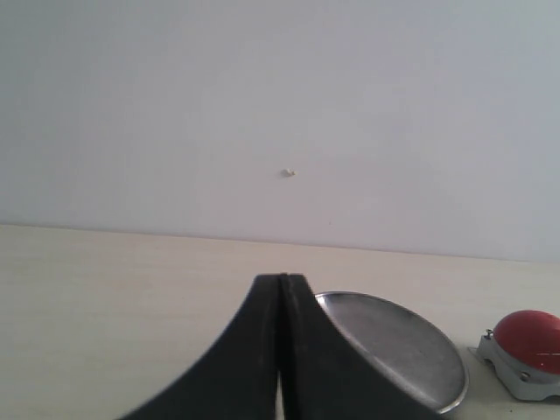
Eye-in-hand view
- Identify whichever of pixel [470, 357] and pixel [38, 123] lies farther from the camera.
- The farther one is pixel [38, 123].
- Say the depth of pixel [395, 87].
- 65.9 centimetres, roughly.
- Not the pixel distance, the real one: how far is pixel [194, 51] from pixel [470, 357]?
- Roughly 52.5 centimetres.
- Can you see whether pixel [194, 51] or pixel [364, 378] is farther from the camera?
- Pixel [194, 51] is deeper.
- Give me the depth of pixel [361, 398].
- Roughly 6.4 centimetres from the viewpoint.
